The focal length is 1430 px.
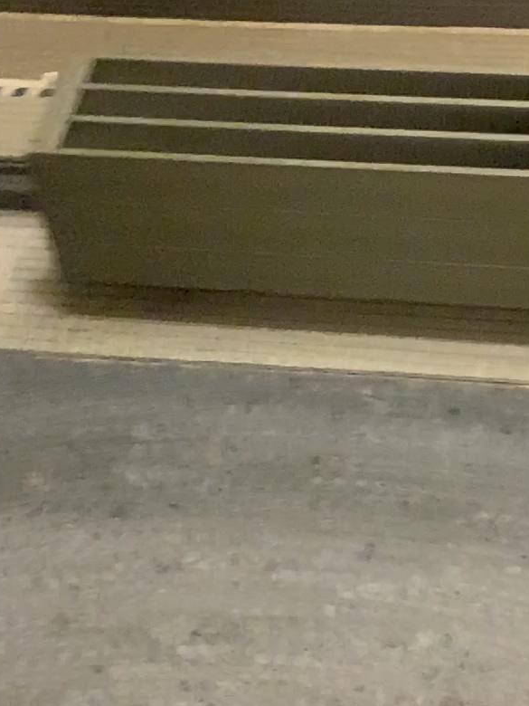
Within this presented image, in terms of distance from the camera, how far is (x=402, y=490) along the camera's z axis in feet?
5.42

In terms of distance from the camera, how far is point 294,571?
1.59 metres

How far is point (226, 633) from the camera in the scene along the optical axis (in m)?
1.54

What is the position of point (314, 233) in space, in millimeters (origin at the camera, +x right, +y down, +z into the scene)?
(60, -142, 1694)

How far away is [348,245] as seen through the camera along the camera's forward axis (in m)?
1.70

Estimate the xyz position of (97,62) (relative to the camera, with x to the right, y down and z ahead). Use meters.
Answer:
(-0.21, -0.36, 1.81)

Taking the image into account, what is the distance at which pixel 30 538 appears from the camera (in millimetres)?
1654

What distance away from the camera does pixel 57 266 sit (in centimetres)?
183

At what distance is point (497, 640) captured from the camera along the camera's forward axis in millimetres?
1513

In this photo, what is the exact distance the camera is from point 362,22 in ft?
7.50

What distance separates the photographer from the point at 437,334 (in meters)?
1.83
